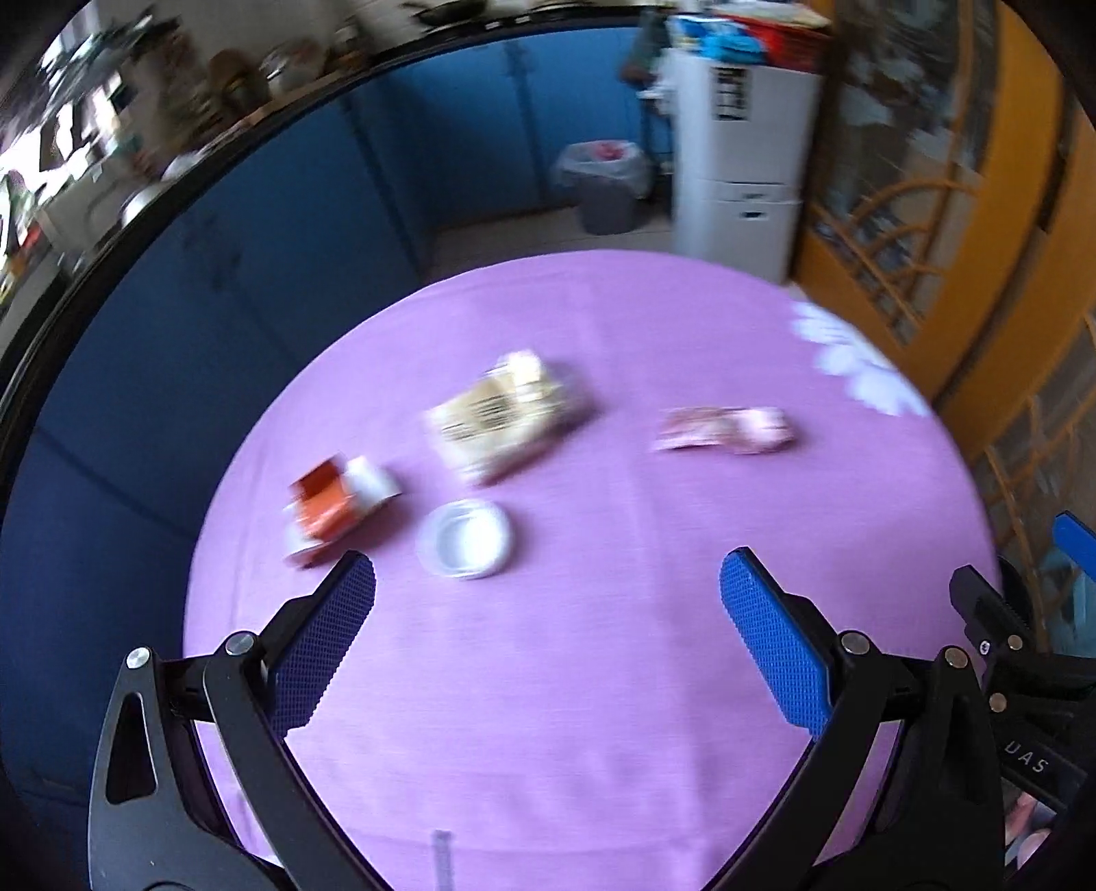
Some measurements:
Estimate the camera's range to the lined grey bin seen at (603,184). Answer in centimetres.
117.8 centimetres

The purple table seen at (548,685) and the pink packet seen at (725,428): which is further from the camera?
the pink packet

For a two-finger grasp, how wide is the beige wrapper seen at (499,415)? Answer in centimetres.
8.0 centimetres

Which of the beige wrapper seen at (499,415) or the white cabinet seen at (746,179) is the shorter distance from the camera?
the beige wrapper

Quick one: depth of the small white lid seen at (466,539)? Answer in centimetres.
21.2 centimetres

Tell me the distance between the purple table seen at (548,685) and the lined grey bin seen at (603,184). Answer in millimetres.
1388 millimetres

